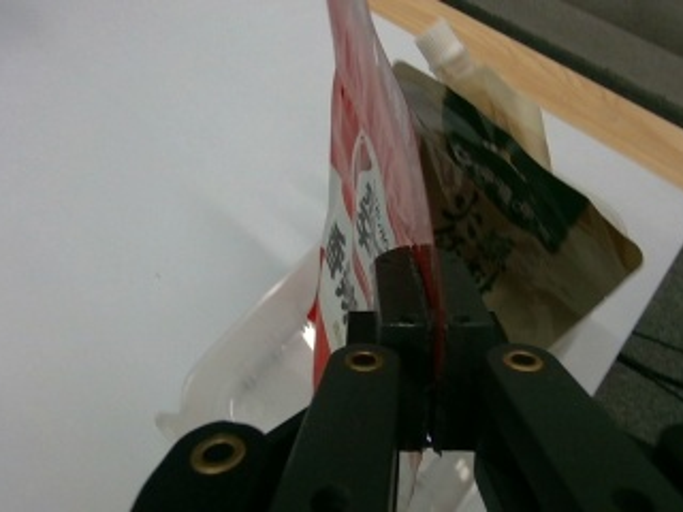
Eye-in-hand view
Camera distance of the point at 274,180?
373 mm
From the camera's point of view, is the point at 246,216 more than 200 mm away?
yes
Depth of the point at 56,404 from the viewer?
297 mm
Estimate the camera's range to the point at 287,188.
369 mm
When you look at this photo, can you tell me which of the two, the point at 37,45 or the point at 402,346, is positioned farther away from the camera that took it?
the point at 37,45
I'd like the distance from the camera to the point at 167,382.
300 mm
